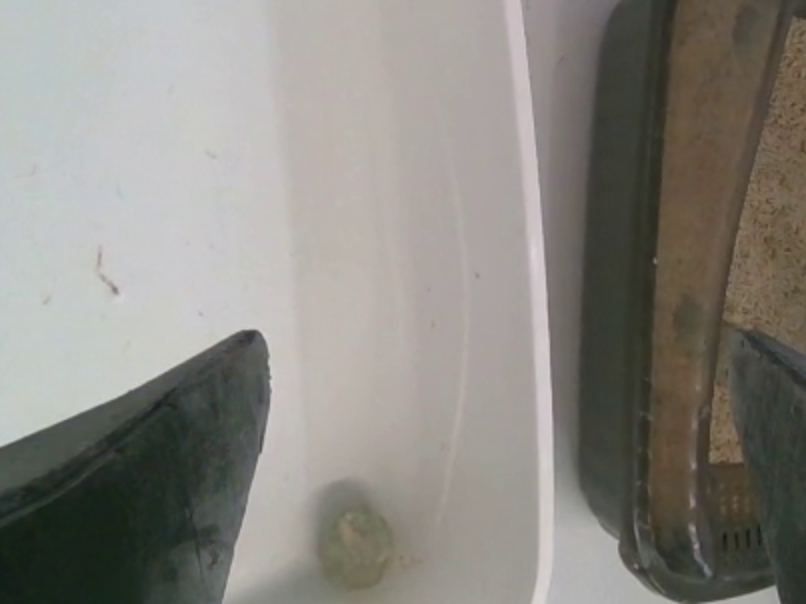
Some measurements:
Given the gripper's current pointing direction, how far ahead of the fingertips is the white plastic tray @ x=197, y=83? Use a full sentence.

In the gripper's forward direction, the gap from the tips to the white plastic tray @ x=197, y=83 measures 16.0 cm.

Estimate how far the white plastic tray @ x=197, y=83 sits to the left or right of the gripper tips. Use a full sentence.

The TCP must translate sideways to align with the white plastic tray @ x=197, y=83, by 11.6 cm left.

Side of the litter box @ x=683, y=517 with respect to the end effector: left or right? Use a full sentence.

To center on the litter box @ x=683, y=517, the arm must translate right.

